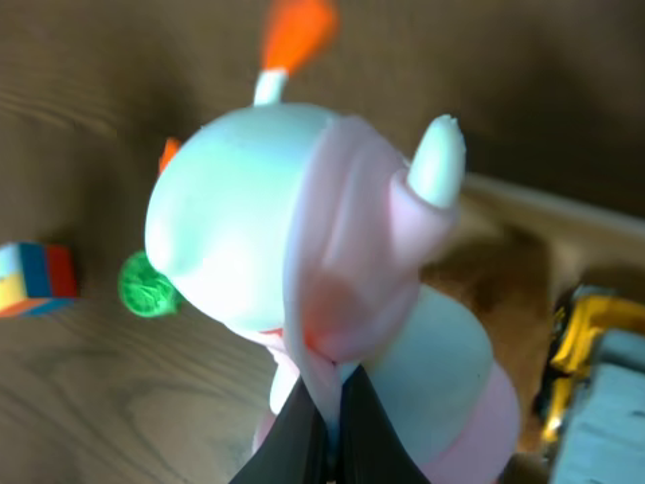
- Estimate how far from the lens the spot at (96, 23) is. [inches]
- about 16.7 in
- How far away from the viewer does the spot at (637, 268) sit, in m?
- about 0.259 m
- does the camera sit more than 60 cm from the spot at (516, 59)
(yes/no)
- no
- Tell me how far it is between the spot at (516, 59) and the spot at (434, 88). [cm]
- about 5.7 cm
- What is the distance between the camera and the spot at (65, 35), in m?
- about 0.435 m
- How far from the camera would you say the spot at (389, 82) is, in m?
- about 0.322 m
